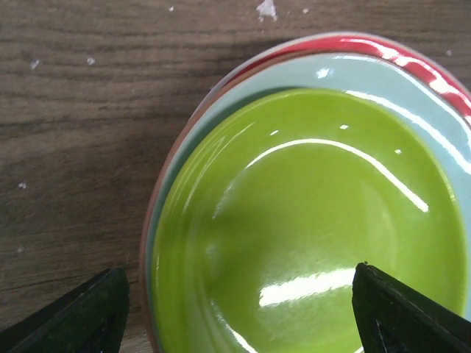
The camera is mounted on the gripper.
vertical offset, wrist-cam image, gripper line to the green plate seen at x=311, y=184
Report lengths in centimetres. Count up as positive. 1.0
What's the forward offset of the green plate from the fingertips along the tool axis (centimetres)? 5.5
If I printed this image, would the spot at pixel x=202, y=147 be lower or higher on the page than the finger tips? higher
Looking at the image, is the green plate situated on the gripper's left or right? right
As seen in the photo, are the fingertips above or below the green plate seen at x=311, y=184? below
